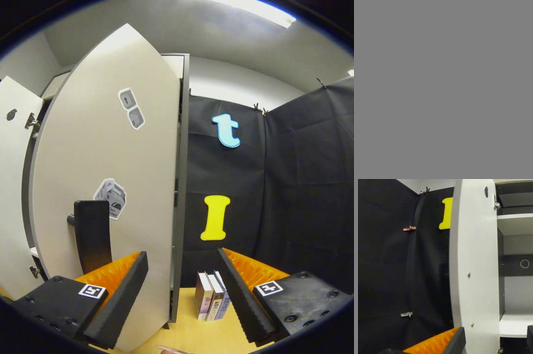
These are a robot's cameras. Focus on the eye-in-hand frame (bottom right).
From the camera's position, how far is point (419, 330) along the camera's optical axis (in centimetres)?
108.8

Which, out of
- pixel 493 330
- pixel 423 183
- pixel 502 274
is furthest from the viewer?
pixel 423 183

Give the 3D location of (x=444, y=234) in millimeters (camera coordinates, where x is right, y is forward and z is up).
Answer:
(-14, 1085, 279)

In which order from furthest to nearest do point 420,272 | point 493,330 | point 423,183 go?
point 423,183, point 420,272, point 493,330

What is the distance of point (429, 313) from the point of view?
42.48 inches

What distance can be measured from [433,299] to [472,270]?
0.91m

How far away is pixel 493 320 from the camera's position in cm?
33.3

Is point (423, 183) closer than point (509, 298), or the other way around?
point (509, 298)

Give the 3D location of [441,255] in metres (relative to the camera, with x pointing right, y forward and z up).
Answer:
(-0.031, 1.082, 0.092)

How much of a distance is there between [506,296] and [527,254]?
0.27 meters

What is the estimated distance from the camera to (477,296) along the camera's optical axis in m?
0.24

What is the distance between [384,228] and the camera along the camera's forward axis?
3.025ft

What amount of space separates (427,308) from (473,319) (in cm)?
93.2

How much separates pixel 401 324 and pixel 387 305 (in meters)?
0.21

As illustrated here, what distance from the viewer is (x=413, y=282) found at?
1.11m

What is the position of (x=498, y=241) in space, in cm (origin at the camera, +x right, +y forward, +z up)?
(22.0, 54.3, 12.3)

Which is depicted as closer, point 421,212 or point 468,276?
point 468,276

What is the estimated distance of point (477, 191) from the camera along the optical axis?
26.0cm

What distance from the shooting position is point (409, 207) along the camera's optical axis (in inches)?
43.82

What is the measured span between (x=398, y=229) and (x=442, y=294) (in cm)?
66.9

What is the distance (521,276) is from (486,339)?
47.1 centimetres

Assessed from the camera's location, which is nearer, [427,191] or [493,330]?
[493,330]

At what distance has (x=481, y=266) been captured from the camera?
270 mm
